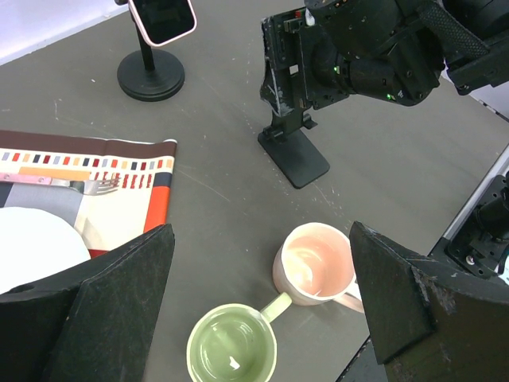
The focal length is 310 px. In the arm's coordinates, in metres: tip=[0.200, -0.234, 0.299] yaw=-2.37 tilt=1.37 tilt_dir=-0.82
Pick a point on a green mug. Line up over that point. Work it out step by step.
Green mug: pixel (232, 346)
Going straight down, the gripper lands at: (235, 311)
Gap right in the picture ≈ -0.003 m
Gap up in the picture ≈ -0.040 m
Picture right, in the arm's axes = (cos(yaw), sin(yaw)) = (cos(-2.37), sin(-2.37)) = (-0.717, -0.697)
Picture up, in the arm's axes = (-sin(yaw), cos(yaw)) = (0.697, -0.717)
Move = gap right × picture right + gap up × picture up = -0.003 × (-0.717, -0.697) + (-0.040) × (0.697, -0.717) = (-0.026, 0.031) m
Goal = tip + move = (0.200, -0.234) + (-0.026, 0.031) = (0.174, -0.203) m
Distance to move = √((-0.026)² + 0.031²) = 0.040 m
Lined up already (within 0.02 m)? 0.040 ≥ 0.02, so no
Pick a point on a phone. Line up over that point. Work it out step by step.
Phone: pixel (163, 21)
Going straight down, the gripper lands at: (235, 311)
Gap right in the picture ≈ -0.113 m
Gap up in the picture ≈ 0.317 m
Picture right, in the arm's axes = (cos(yaw), sin(yaw)) = (cos(-2.37), sin(-2.37)) = (-0.717, -0.697)
Picture up, in the arm's axes = (-sin(yaw), cos(yaw)) = (0.697, -0.717)
Move = gap right × picture right + gap up × picture up = -0.113 × (-0.717, -0.697) + 0.317 × (0.697, -0.717) = (0.302, -0.149) m
Goal = tip + move = (0.200, -0.234) + (0.302, -0.149) = (0.502, -0.383) m
Distance to move = √(0.302² + (-0.149)²) = 0.337 m
Lined up already (within 0.02 m)? 0.337 ≥ 0.02, so no
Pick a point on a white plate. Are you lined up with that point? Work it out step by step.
White plate: pixel (40, 246)
Going straight down, the gripper lands at: (235, 311)
Gap right in the picture ≈ -0.246 m
Gap up in the picture ≈ 0.065 m
Picture right, in the arm's axes = (cos(yaw), sin(yaw)) = (cos(-2.37), sin(-2.37)) = (-0.717, -0.697)
Picture up, in the arm's axes = (-sin(yaw), cos(yaw)) = (0.697, -0.717)
Move = gap right × picture right + gap up × picture up = -0.246 × (-0.717, -0.697) + 0.065 × (0.697, -0.717) = (0.222, 0.125) m
Goal = tip + move = (0.200, -0.234) + (0.222, 0.125) = (0.422, -0.109) m
Distance to move = √(0.222² + 0.125²) = 0.255 m
Lined up (within 0.02 m)? 0.255 ≥ 0.02, so no
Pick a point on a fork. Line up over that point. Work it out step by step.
Fork: pixel (87, 187)
Going straight down, the gripper lands at: (235, 311)
Gap right in the picture ≈ -0.219 m
Gap up in the picture ≈ 0.159 m
Picture right, in the arm's axes = (cos(yaw), sin(yaw)) = (cos(-2.37), sin(-2.37)) = (-0.717, -0.697)
Picture up, in the arm's axes = (-sin(yaw), cos(yaw)) = (0.697, -0.717)
Move = gap right × picture right + gap up × picture up = -0.219 × (-0.717, -0.697) + 0.159 × (0.697, -0.717) = (0.268, 0.039) m
Goal = tip + move = (0.200, -0.234) + (0.268, 0.039) = (0.468, -0.195) m
Distance to move = √(0.268² + 0.039²) = 0.271 m
Lined up already (within 0.02 m)? 0.271 ≥ 0.02, so no
